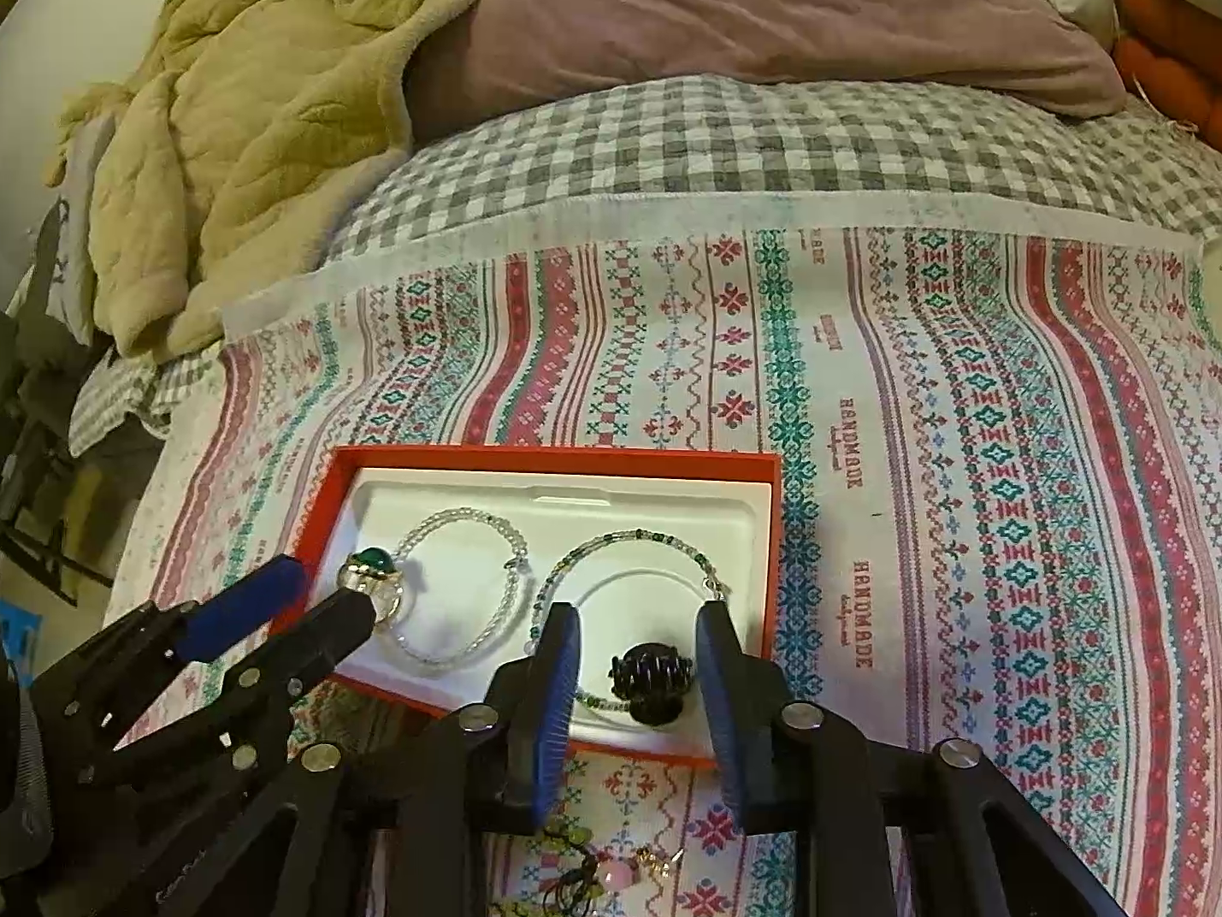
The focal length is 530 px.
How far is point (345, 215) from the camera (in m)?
0.372
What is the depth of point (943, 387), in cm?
20.4
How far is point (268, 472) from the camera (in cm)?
28.2
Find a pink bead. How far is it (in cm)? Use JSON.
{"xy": [616, 876], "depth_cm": 14.7}
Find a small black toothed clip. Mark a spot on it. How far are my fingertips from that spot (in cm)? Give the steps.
Where the fingertips would meet: at (643, 628), depth ≈ 12.9 cm
Small black toothed clip: at (653, 679), depth ≈ 13.9 cm
Ahead = object depth - fingertip depth = 13.9 - 12.9 = 1.0 cm
Right of the fingertips ≈ 0.3 cm
Down from the fingertips ≈ 1.8 cm
Distance = sqrt(ahead^2 + right^2 + down^2) = sqrt(1.0^2 + 0.3^2 + 1.8^2) = 2.1 cm
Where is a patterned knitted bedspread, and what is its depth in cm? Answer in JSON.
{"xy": [1047, 532], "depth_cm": 16.7}
